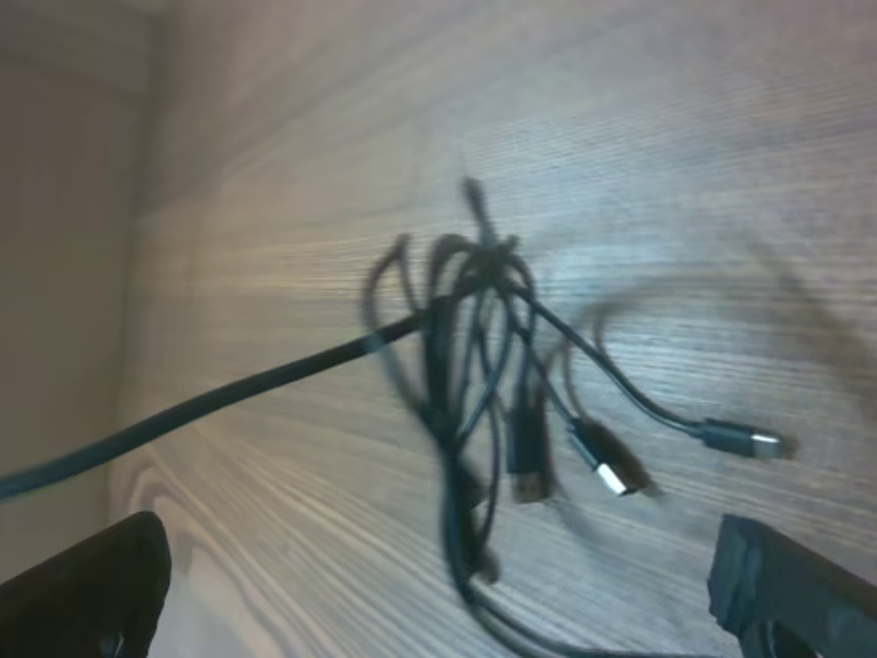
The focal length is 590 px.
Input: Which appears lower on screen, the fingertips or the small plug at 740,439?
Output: The fingertips.
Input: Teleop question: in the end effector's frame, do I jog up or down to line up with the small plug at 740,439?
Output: Down.
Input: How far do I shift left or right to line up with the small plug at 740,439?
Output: 92 millimeters right.
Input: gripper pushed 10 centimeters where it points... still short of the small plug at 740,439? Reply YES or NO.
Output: NO.
